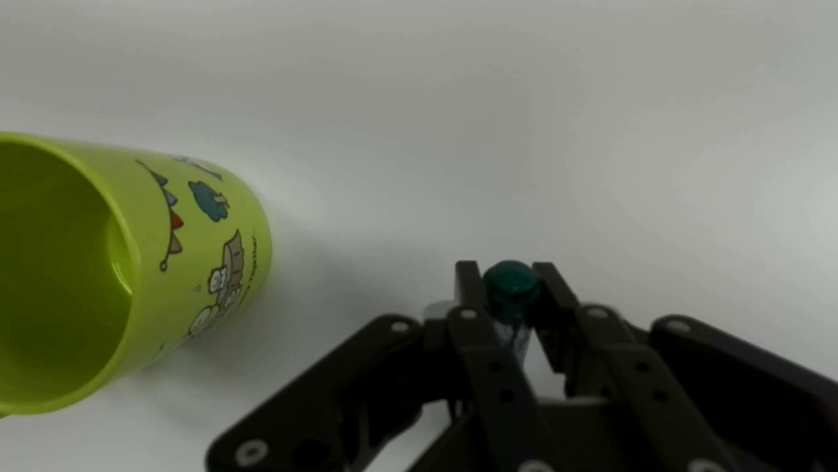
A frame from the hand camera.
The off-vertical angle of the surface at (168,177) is 1°.
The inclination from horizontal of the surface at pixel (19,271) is 88°.
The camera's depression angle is 81°.
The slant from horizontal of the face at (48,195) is 89°.
